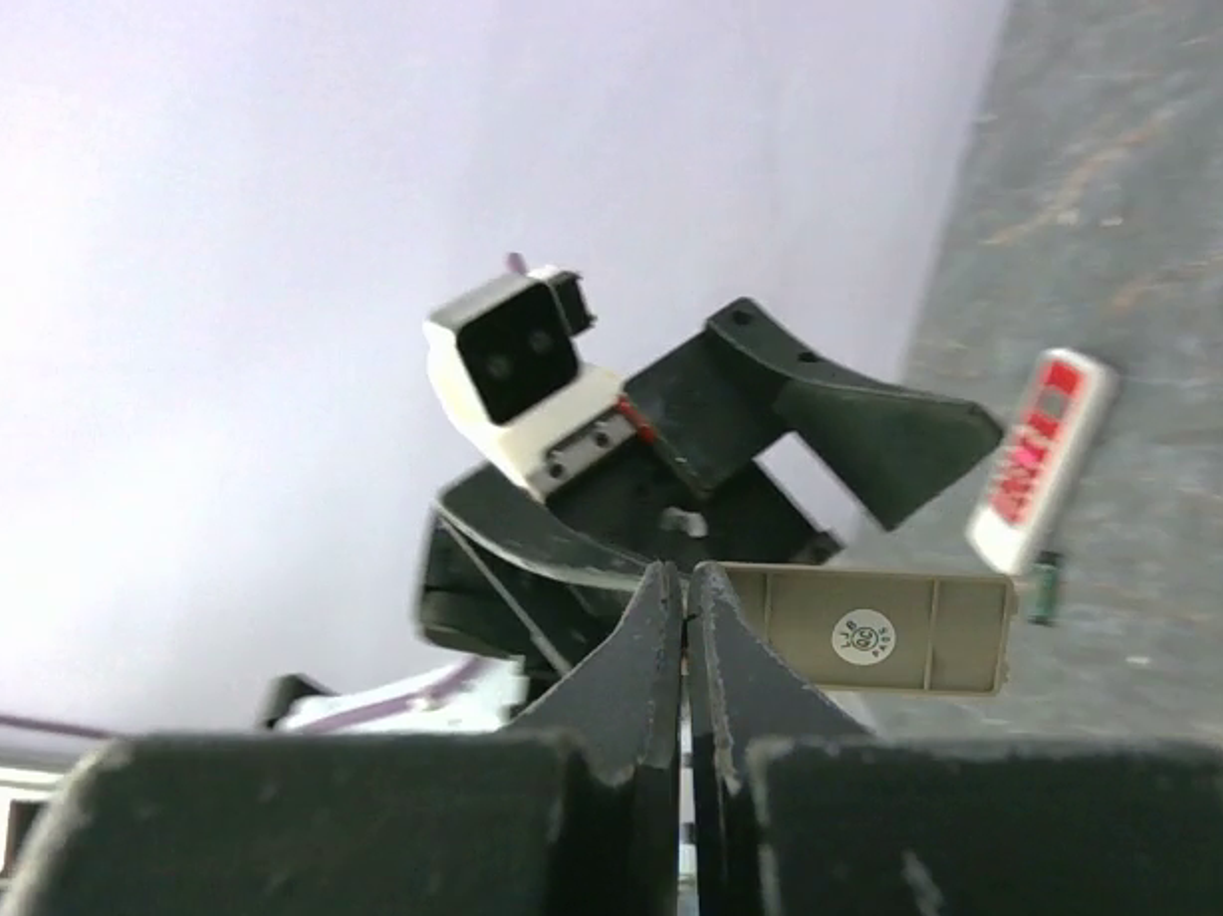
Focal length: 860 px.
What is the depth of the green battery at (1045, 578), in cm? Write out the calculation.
True span ≈ 4.2 cm
Opposite edges: (1042, 626), (1048, 552)
Apparent span = √((1048 − 1042)² + (626 − 552)²) = 74 px
Depth = focal length × true span ÷ apparent span = 860 × 4.2 ÷ 74 = 48.8 cm
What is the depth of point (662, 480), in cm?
30.3
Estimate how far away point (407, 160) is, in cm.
71.1
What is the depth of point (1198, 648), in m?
0.38
